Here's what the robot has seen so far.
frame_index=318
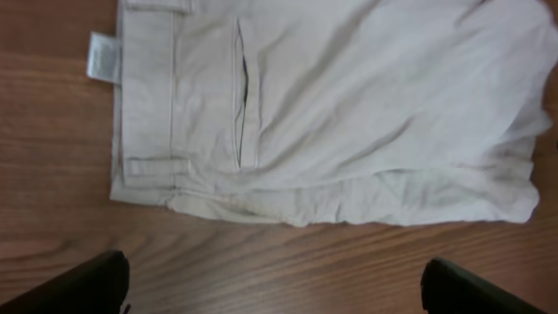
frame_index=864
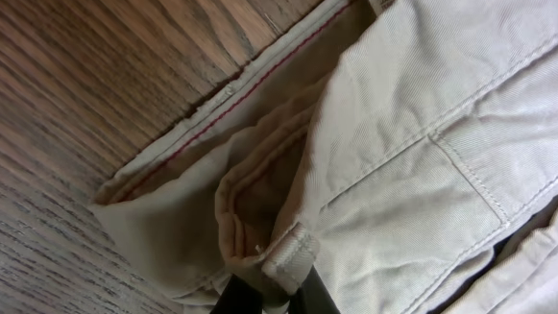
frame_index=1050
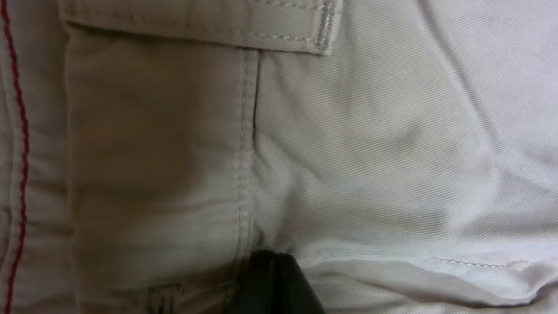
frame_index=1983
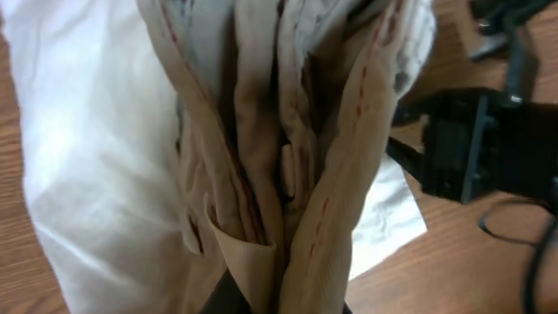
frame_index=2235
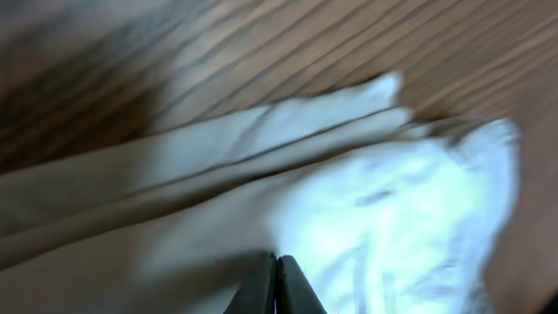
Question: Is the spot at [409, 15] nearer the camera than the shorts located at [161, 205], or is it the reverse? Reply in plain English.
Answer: Of the spot at [409, 15] and the shorts located at [161, 205], the shallower in depth is the shorts located at [161, 205].

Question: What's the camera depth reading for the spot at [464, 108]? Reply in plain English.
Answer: The photo places the spot at [464, 108] at a depth of 20.8 centimetres.

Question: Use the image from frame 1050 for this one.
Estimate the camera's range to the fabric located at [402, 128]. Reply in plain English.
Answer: The photo places the fabric located at [402, 128] at a depth of 9.1 centimetres.

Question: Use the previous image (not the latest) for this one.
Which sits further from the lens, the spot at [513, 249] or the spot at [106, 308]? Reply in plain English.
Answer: Seen from the camera, of the spot at [106, 308] and the spot at [513, 249] the further one is the spot at [513, 249].

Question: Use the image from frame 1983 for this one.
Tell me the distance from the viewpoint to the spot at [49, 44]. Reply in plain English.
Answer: Seen from the camera, the spot at [49, 44] lies at a depth of 22.0 centimetres.

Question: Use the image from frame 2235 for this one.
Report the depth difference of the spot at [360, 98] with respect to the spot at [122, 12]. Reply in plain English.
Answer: The front-to-back separation from the spot at [122, 12] back to the spot at [360, 98] is 5.5 centimetres.

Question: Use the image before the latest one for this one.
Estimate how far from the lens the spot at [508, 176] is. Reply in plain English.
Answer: The range from the camera to the spot at [508, 176] is 18.1 centimetres.

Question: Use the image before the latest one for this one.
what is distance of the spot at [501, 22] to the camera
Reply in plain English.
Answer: From the lens, the spot at [501, 22] is about 18.4 centimetres away.

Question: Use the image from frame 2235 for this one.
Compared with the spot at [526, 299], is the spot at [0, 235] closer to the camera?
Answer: Yes.

